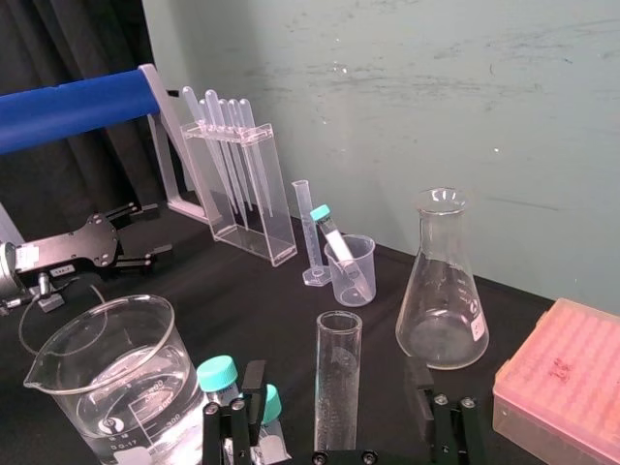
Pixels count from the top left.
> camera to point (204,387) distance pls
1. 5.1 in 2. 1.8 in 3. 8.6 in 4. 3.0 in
3
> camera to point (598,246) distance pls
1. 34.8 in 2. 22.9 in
2
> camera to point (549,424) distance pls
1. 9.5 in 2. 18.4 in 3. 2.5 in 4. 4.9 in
1
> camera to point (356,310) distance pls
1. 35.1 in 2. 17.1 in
2
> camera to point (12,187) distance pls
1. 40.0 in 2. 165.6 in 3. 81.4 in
1
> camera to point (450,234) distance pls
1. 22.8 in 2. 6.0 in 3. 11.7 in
3
